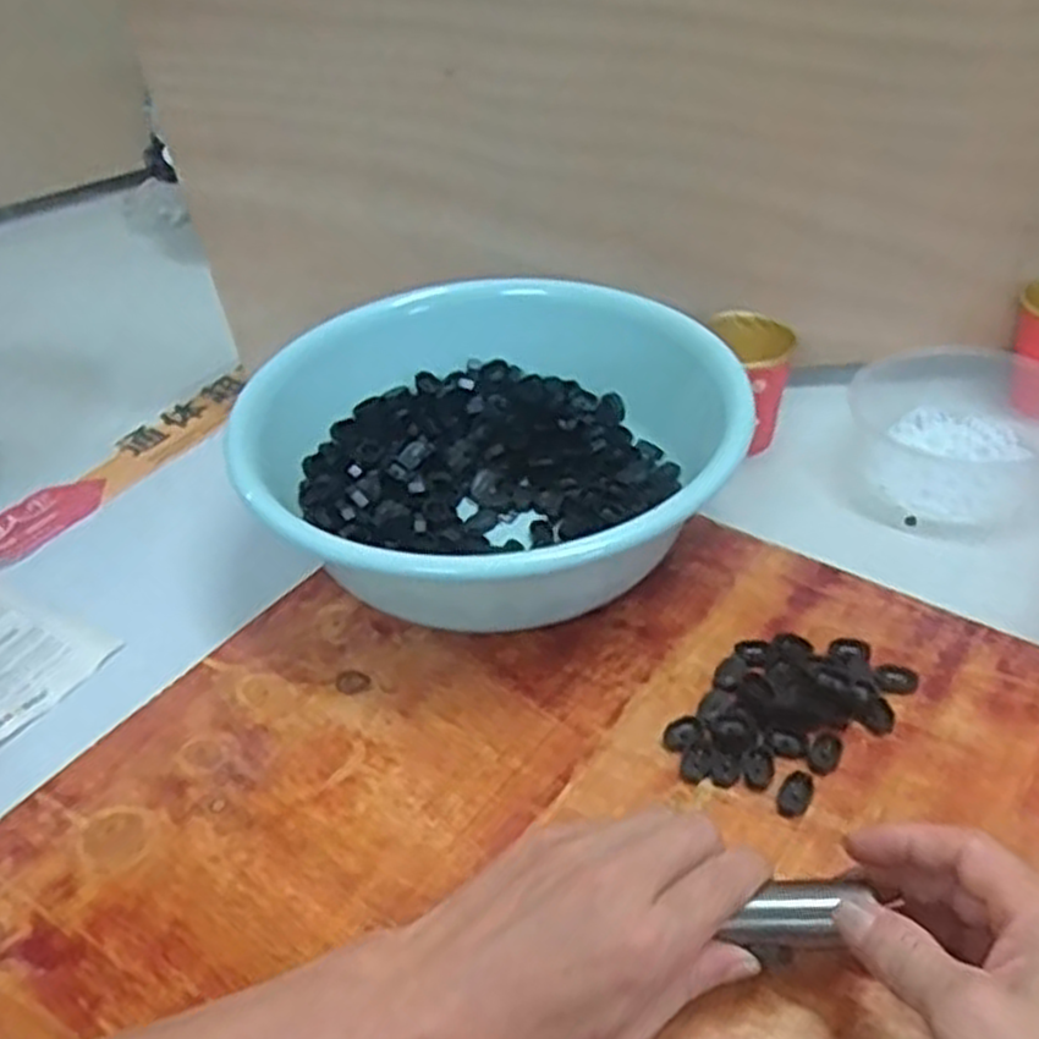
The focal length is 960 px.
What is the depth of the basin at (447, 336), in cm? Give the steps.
Edge pixels: (225, 448), (749, 448)
Real span ~ 32.5 cm
Span in the image = 749 - 225 = 524 px
Depth = focal length * real span / span in the image = 960 * 32.5 / 524 = 59.5 cm
